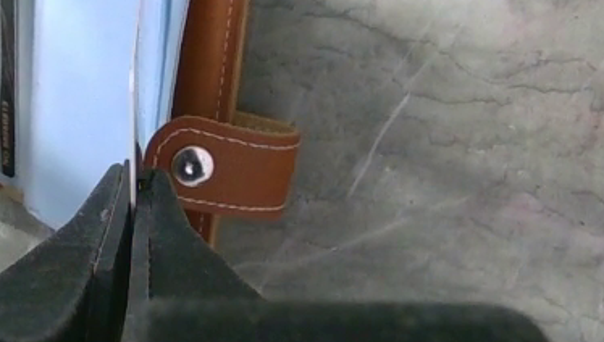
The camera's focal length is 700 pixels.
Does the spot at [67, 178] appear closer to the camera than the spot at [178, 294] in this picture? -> nope
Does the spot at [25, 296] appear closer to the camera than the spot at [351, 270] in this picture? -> yep
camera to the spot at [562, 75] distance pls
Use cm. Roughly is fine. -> 16 cm
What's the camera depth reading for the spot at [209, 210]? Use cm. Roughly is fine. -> 17 cm
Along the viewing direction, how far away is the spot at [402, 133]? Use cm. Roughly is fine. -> 18 cm
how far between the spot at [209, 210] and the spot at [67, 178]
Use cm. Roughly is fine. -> 7 cm
